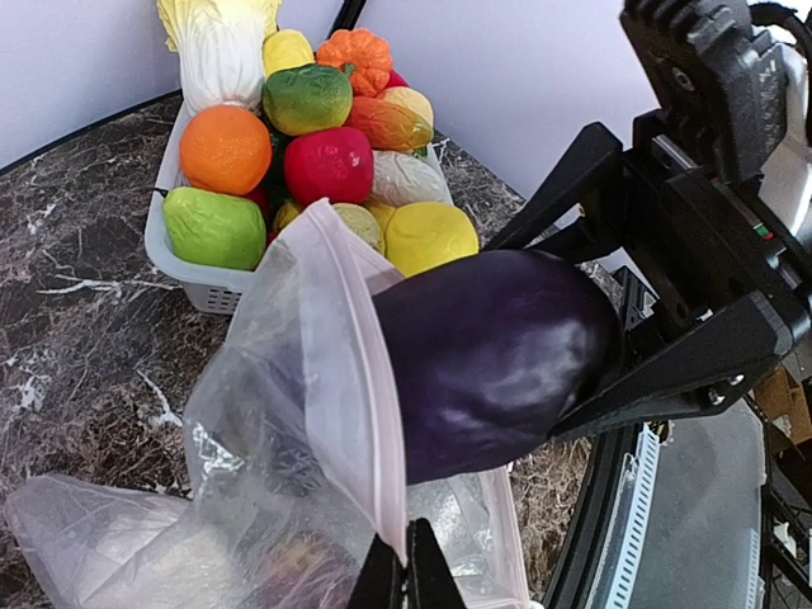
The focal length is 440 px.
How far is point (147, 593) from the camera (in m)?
0.213
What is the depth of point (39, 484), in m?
0.221
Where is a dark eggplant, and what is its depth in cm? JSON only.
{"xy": [503, 336], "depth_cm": 11.9}
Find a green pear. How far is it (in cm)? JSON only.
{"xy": [216, 229], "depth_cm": 27.4}
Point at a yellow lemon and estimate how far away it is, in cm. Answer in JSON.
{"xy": [426, 235], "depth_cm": 31.6}
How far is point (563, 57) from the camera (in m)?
0.609
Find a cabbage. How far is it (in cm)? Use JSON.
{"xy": [218, 37], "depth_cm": 30.1}
